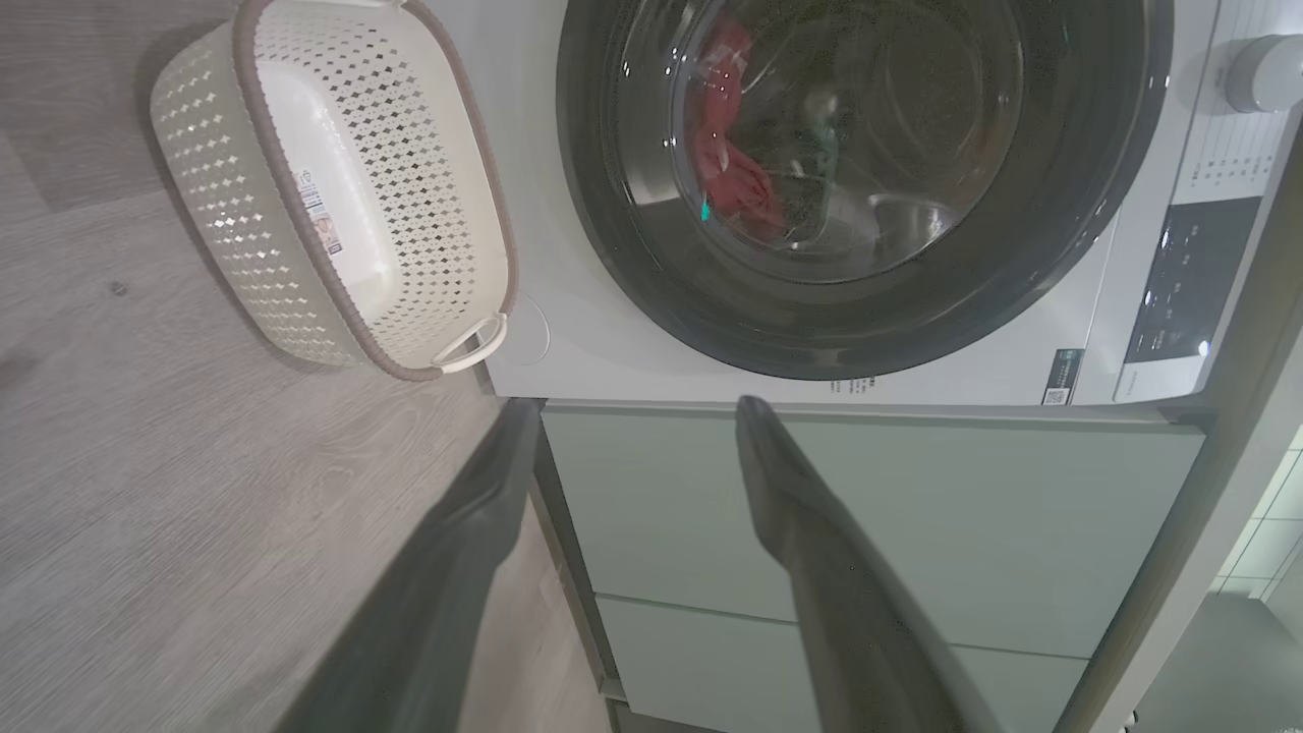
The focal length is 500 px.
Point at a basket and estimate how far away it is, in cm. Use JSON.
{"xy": [319, 128], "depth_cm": 50.1}
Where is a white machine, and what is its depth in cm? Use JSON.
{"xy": [1101, 339], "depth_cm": 49.2}
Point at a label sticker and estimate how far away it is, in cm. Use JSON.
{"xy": [1061, 383], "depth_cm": 52.2}
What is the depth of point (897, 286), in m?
0.498
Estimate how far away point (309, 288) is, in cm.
36.9
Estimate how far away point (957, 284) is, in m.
0.475
